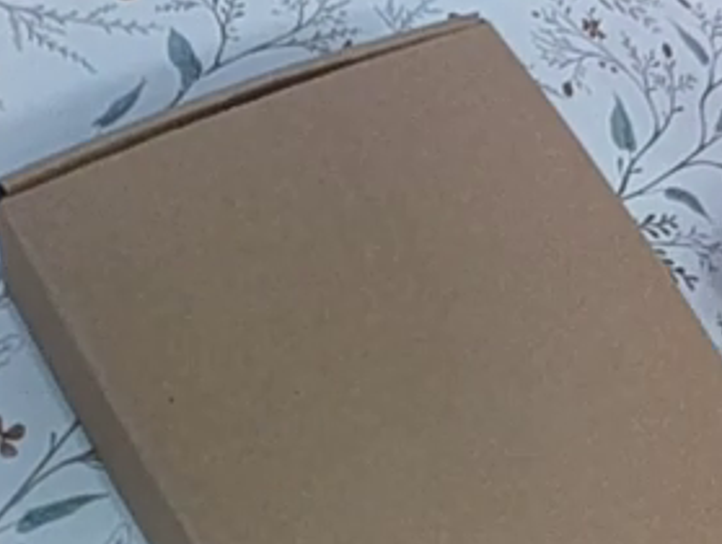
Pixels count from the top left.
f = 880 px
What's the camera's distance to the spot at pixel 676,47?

About 17.5 in

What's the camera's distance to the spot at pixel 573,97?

About 15.6 in

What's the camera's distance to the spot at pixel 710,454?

About 10.3 in

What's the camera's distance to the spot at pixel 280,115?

About 10.2 in

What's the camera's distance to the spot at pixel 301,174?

About 9.9 in

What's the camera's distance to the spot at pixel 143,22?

About 13.2 in

